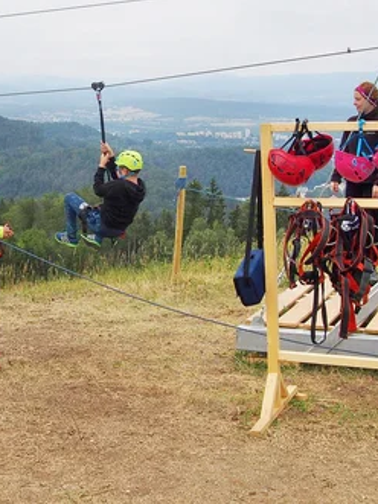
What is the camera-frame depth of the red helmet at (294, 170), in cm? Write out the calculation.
Edge pixels: (267, 158), (314, 172)
Real size parallel to the image plane ≈ 31.9 cm
Size in the image = √((314 − 267)² + (172 − 158)²) = 49 px
Focal length ≈ 920 px
Depth = focal length × real size / size in the image = 920 × 31.9 / 49 = 598.9 cm
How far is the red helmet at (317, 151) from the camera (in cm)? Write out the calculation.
Edge pixels: (318, 132), (318, 170)
Real size parallel to the image plane ≈ 24.9 cm
Size in the image = 170 − 132 = 38 px
Depth = focal length × real size / size in the image = 920 × 24.9 / 38 = 602.8 cm
